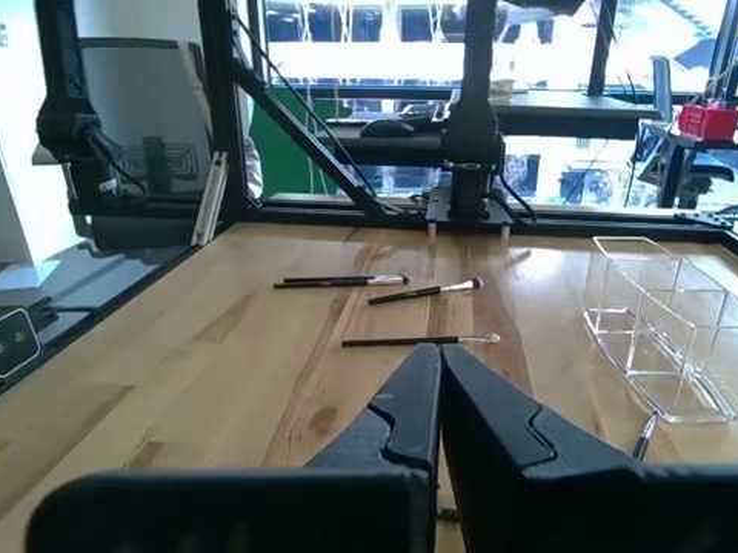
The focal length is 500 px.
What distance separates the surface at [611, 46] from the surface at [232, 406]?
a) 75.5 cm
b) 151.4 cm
b
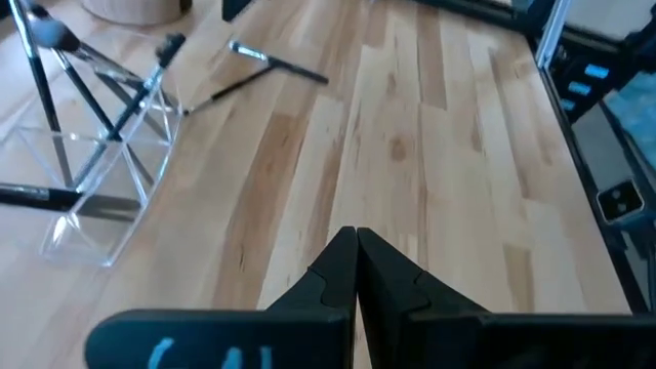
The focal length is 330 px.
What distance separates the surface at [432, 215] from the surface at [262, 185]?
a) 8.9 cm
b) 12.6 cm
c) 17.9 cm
c
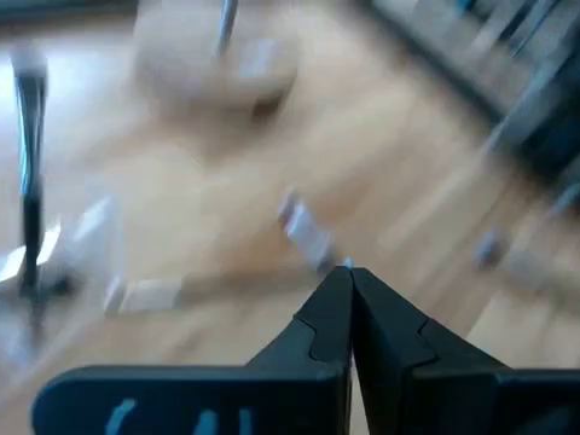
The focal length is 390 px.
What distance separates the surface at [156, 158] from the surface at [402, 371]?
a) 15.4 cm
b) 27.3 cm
b
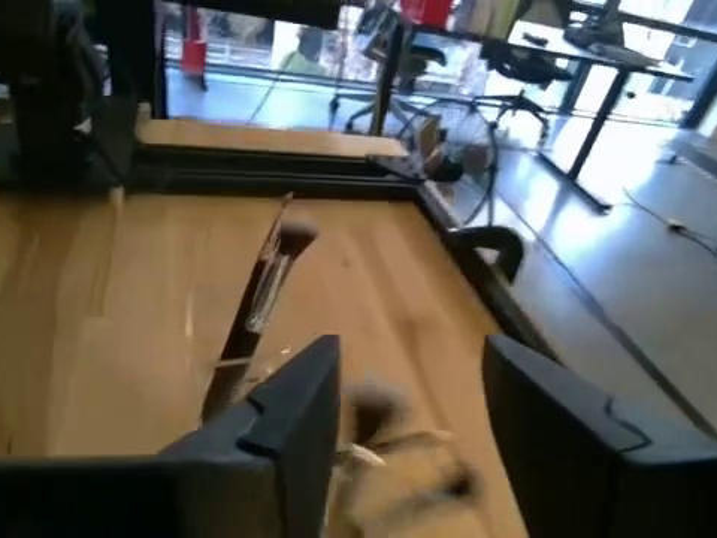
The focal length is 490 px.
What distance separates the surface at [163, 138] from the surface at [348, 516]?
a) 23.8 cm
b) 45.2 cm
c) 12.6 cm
b
